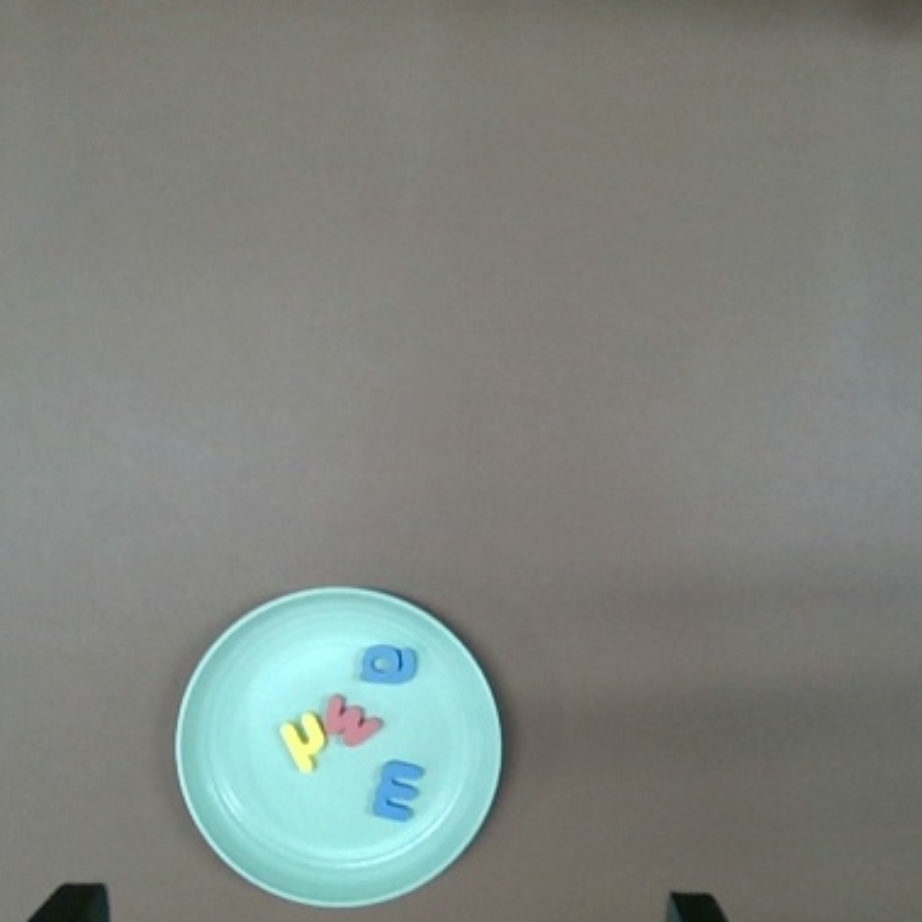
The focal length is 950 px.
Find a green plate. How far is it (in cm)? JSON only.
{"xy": [353, 825], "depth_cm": 60.2}
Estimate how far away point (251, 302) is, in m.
0.59
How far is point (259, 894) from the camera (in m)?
0.61
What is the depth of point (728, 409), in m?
0.60
